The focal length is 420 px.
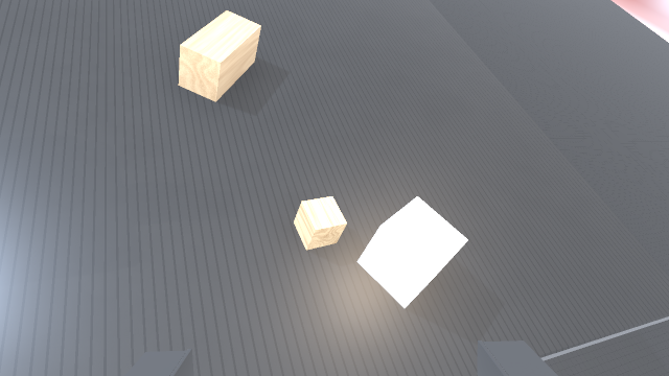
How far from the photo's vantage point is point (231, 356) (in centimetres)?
30.3

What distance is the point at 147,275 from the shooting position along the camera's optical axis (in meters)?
0.32

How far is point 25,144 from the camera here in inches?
14.44

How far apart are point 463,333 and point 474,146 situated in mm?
292

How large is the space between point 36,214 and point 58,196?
22mm

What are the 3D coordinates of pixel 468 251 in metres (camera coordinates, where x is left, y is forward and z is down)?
(-0.144, 0.446, 0.068)

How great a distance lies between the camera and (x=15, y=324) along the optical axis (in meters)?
0.28

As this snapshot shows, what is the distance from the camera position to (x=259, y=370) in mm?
302

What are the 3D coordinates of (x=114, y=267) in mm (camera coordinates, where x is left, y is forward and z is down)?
(169, 319, 62)

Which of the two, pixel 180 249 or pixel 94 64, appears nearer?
pixel 180 249

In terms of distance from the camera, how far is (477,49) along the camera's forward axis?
2448mm

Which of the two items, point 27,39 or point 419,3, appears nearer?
point 27,39

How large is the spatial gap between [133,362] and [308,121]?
0.32 m

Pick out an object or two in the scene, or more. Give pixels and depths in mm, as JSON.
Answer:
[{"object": "block", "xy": [319, 222], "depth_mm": 367}, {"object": "cube", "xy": [411, 251], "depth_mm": 341}]

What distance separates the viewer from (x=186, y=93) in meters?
0.47

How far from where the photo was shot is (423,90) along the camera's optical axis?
645mm

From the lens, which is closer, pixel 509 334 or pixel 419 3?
pixel 509 334

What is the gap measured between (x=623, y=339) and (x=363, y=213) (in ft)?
4.26
